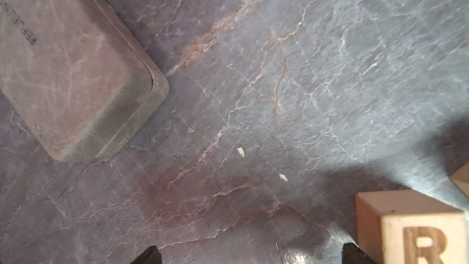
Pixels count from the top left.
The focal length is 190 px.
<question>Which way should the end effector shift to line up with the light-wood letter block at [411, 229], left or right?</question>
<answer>Right.</answer>
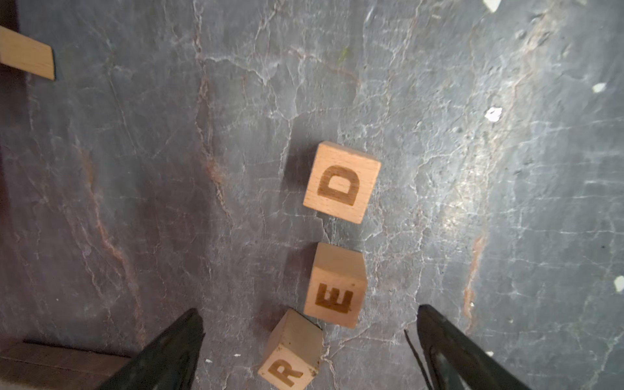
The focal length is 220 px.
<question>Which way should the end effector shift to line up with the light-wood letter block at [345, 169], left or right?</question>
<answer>Right.</answer>
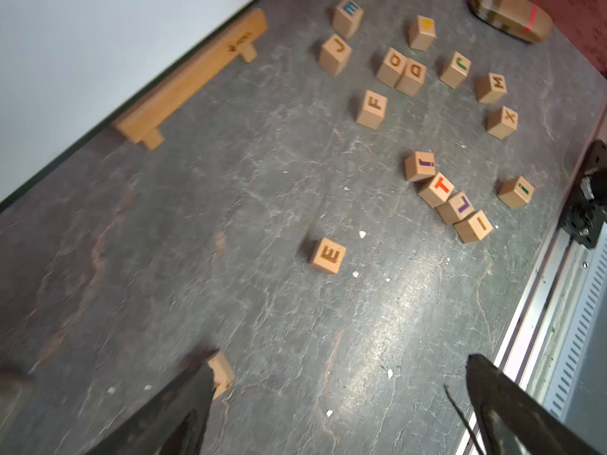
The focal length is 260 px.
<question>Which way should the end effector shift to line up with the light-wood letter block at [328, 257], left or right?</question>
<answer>Left.</answer>
